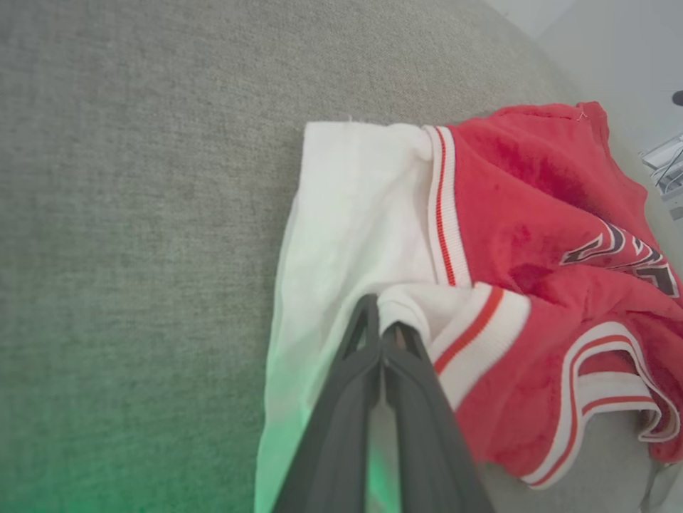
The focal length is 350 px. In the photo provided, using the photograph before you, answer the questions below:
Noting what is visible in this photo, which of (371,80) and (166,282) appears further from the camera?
(371,80)

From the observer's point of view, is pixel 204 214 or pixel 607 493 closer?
pixel 204 214

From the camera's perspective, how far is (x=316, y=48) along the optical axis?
15.2cm

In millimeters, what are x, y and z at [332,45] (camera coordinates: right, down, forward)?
(-4, -96, 157)

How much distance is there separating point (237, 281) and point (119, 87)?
68 mm

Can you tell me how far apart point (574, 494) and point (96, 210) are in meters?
0.22

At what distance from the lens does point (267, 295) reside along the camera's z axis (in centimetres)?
11.0

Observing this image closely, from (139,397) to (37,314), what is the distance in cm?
3.0

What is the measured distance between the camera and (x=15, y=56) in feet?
0.33

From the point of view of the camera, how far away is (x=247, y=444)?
0.323 feet

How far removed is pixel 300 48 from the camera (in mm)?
148

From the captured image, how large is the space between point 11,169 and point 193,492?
0.09m

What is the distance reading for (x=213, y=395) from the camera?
9.8cm

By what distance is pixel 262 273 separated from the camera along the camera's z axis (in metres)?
0.11

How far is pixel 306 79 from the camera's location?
143 mm

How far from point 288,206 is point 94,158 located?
0.05 metres

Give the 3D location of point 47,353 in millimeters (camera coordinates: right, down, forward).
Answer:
(-66, 22, 85)

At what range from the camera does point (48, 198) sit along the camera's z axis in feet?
0.31

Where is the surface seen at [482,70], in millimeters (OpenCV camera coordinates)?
(93, -125, 221)

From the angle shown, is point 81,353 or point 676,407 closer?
point 81,353

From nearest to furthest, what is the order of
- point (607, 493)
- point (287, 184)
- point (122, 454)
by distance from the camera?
point (122, 454) → point (287, 184) → point (607, 493)

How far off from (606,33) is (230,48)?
2.647ft

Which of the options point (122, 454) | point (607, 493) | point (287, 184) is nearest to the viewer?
point (122, 454)
